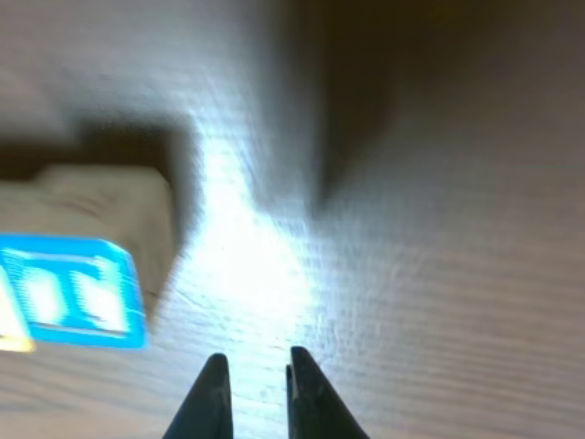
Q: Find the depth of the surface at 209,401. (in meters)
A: Looks like 0.068 metres.
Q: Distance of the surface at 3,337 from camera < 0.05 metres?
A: No.
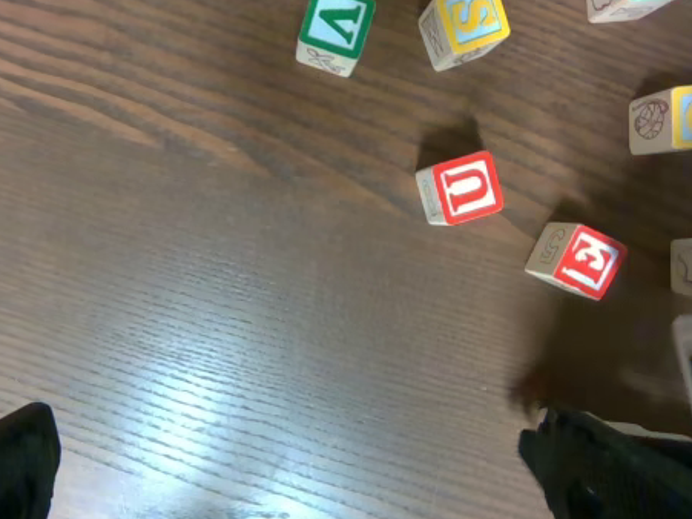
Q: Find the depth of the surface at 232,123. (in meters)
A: Looks like 0.259 metres.
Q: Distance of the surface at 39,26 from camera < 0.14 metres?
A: No.
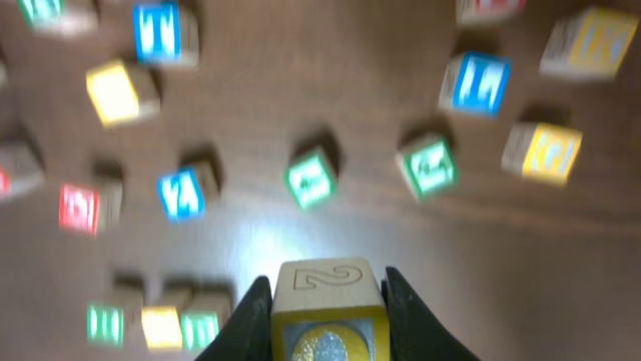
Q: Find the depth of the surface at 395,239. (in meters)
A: Looks like 0.261 metres.
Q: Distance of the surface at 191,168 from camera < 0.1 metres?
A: No.
